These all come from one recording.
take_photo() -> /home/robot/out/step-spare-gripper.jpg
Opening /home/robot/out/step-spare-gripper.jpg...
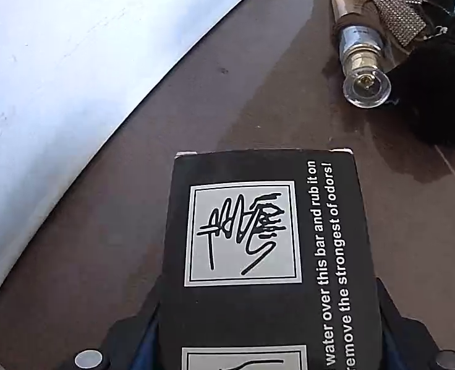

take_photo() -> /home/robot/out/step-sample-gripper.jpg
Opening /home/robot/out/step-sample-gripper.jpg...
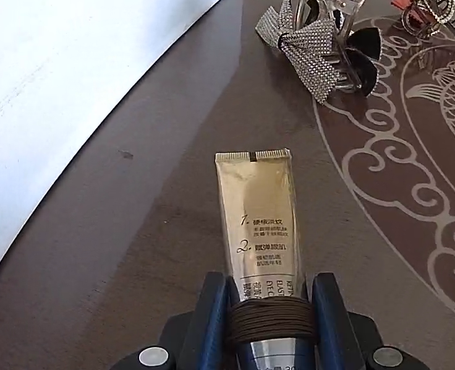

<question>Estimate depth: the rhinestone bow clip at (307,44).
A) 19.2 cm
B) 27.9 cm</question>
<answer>A) 19.2 cm</answer>
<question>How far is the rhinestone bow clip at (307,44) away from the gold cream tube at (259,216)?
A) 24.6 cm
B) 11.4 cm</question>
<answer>B) 11.4 cm</answer>
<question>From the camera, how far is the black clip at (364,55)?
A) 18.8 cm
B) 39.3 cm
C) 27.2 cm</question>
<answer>A) 18.8 cm</answer>
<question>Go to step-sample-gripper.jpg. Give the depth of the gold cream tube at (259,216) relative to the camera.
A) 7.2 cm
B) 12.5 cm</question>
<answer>B) 12.5 cm</answer>
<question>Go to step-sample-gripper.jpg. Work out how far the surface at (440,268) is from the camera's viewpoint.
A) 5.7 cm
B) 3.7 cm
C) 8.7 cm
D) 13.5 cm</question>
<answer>D) 13.5 cm</answer>
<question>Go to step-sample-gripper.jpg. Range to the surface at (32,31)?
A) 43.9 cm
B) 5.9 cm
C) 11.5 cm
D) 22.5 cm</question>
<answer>C) 11.5 cm</answer>
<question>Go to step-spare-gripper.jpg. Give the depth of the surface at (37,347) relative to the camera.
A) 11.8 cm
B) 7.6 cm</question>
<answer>A) 11.8 cm</answer>
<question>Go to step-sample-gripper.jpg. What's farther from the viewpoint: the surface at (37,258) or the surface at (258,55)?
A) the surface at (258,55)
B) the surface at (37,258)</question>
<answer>A) the surface at (258,55)</answer>
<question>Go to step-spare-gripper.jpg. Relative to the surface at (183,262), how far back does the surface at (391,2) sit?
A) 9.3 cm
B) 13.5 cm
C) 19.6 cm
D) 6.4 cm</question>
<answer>A) 9.3 cm</answer>
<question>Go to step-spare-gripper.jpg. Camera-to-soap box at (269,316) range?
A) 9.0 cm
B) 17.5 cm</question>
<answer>A) 9.0 cm</answer>
